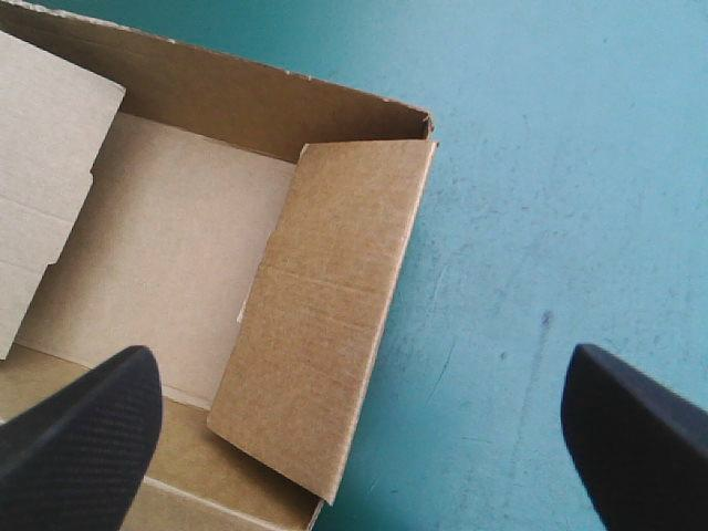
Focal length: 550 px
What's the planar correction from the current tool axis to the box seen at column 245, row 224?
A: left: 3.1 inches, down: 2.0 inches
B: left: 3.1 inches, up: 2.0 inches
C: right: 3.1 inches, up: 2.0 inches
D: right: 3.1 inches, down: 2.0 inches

A

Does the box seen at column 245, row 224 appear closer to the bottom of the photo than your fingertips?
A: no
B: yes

A

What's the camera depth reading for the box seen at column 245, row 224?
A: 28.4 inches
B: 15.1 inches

B

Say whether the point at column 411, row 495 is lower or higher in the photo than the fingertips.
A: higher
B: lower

B

